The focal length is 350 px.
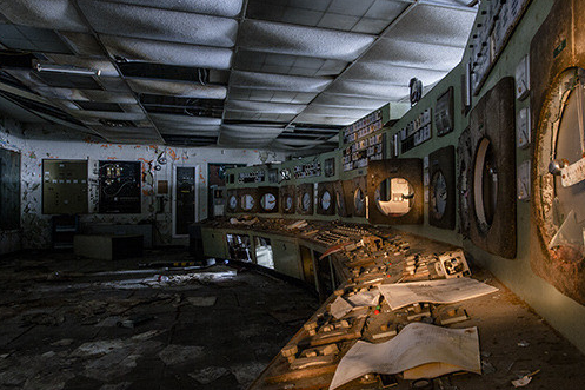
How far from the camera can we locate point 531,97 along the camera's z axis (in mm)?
1260

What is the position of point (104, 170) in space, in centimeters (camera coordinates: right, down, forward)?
(-555, -73, 1080)

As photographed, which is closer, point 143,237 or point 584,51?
point 584,51

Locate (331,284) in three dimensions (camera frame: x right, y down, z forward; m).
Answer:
(0.47, 1.05, 4.11)

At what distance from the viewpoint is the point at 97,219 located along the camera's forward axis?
34.9 ft

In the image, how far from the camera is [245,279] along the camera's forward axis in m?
6.25

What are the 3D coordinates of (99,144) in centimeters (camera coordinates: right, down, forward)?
(-569, -150, 1082)

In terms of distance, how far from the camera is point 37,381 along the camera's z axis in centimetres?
281

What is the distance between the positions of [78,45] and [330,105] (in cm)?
399

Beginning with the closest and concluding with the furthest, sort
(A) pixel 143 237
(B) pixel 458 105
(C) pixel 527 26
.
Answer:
1. (C) pixel 527 26
2. (B) pixel 458 105
3. (A) pixel 143 237

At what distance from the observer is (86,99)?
260 inches

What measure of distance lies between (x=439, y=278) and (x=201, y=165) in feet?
33.5

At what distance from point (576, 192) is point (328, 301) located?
53.1 inches

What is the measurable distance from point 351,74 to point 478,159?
3479mm

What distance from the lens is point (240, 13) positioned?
354 centimetres

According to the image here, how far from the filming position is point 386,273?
230 centimetres

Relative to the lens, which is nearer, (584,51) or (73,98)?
(584,51)

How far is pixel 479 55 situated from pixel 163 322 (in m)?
3.99

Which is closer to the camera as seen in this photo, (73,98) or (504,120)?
(504,120)

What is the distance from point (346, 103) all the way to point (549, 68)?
557 centimetres

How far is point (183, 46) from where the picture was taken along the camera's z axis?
14.1ft

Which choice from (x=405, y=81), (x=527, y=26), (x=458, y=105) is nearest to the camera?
(x=527, y=26)

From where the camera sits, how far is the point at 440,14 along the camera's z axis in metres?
3.45
